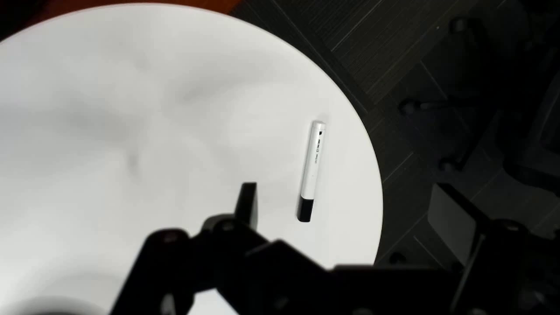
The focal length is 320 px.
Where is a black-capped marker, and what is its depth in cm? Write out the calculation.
Location: (312, 168)
Edges: (302, 222), (318, 121)
Size in pixels = sqrt((318 - 302)**2 + (222 - 121)**2) = 102 px
Real size ~ 14.1 cm
Depth = focal length * real size / size in pixels = 320 * 14.1 / 102 = 44.2 cm
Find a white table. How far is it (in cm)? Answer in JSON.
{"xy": [197, 140], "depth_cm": 39.8}
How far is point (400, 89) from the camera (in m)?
1.267
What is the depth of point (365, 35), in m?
1.164
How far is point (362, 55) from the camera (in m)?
1.185
